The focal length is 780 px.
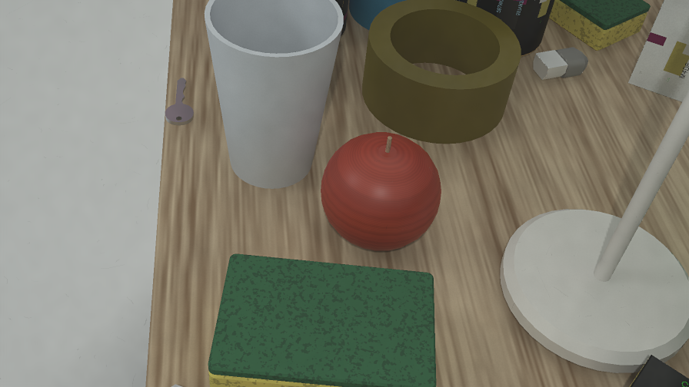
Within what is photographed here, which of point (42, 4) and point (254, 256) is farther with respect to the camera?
point (42, 4)

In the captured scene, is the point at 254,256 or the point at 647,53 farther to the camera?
the point at 647,53

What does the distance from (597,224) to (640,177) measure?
3.17 inches

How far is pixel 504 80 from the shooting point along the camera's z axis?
1.690 feet

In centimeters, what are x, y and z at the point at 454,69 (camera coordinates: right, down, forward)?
(8.4, -9.5, 59.6)

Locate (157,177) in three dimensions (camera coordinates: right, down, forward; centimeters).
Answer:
(-34.8, -2.9, 145.7)

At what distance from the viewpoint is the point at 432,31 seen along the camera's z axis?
578 millimetres

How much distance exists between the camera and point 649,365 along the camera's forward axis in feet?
1.299

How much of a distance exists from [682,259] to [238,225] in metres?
0.273

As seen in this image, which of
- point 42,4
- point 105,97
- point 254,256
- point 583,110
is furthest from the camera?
point 42,4

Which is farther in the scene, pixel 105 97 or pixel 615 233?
pixel 105 97

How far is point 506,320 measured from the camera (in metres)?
0.440

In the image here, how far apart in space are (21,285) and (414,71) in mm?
974

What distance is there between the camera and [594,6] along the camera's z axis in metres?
0.624

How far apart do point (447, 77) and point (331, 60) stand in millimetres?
106

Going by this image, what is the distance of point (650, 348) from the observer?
0.413 m

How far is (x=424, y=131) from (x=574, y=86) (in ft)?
0.466

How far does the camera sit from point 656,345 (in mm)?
415

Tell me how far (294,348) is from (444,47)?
30.1 cm

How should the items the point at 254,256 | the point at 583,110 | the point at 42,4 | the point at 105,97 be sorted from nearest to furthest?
the point at 254,256
the point at 583,110
the point at 105,97
the point at 42,4

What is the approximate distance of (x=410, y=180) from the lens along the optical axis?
1.398 ft

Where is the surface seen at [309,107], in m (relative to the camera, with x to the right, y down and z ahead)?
(-0.020, -0.049, 0.447)

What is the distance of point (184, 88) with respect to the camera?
0.553 metres
